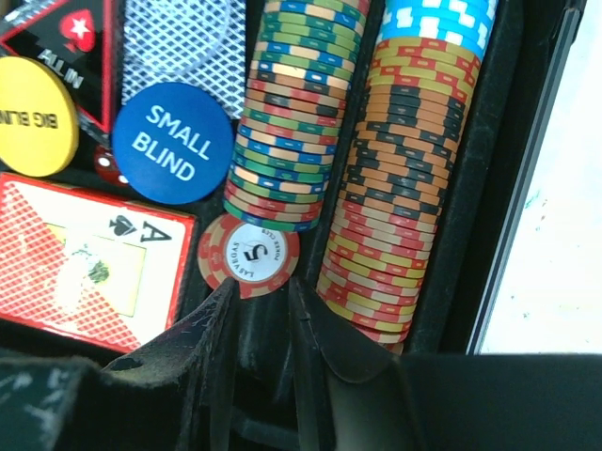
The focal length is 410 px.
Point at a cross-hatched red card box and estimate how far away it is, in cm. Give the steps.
Position in the image: (87, 249)
Edge pixels: (66, 336), (99, 194)
Apparent size = sqrt((99 - 66)**2 + (336 - 194)**2) = 146 px
True size ~ 6.5 cm
Depth = focal length * true size / apparent size = 410 * 6.5 / 146 = 18.3 cm
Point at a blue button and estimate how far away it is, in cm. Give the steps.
Position in the image: (172, 131)
Edge pixels: (172, 83), (172, 204)
Apparent size = 204 - 83 = 121 px
True size ~ 4.8 cm
Depth = focal length * true size / apparent size = 410 * 4.8 / 121 = 16.3 cm
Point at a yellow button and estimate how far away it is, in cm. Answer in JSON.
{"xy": [25, 105], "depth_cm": 16.2}
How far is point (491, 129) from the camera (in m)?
0.15
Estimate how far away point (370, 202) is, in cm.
14.6
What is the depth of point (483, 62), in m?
0.15
